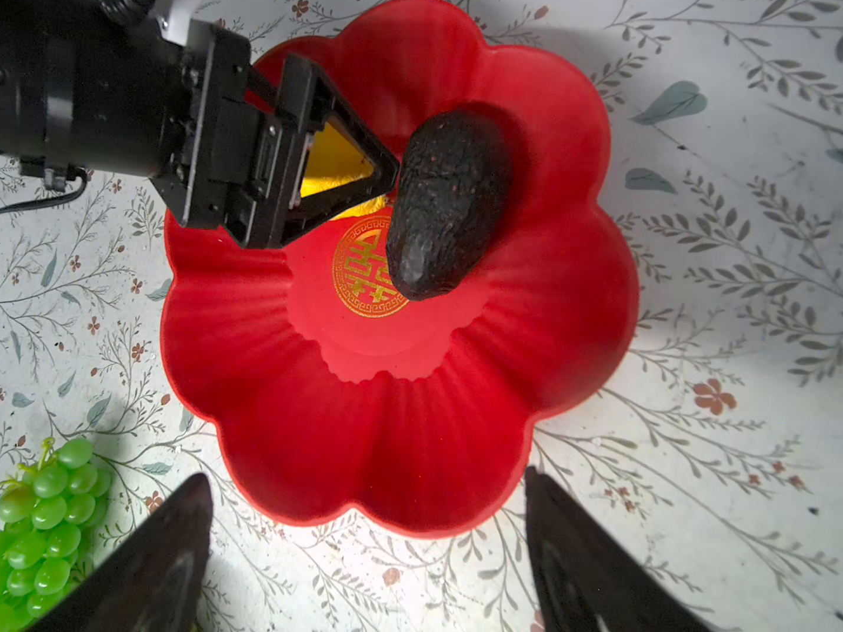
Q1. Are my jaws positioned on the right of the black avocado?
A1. No

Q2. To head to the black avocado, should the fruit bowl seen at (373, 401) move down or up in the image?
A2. Up

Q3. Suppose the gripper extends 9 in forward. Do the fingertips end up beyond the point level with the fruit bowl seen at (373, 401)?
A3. Yes

